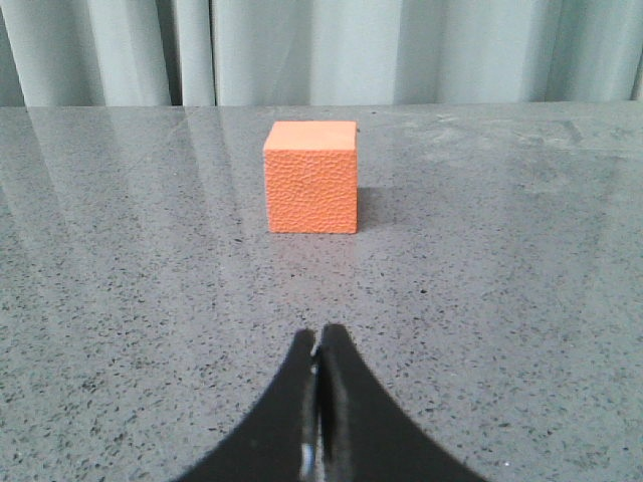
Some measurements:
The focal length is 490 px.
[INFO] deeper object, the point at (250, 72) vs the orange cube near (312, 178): The point at (250, 72)
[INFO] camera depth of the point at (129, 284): 0.285 meters
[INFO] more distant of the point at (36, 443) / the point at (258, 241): The point at (258, 241)
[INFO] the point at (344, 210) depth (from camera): 0.325 meters
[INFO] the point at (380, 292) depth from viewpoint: 0.272 meters
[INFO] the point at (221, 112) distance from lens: 0.618 meters
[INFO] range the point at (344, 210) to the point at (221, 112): 0.349 meters
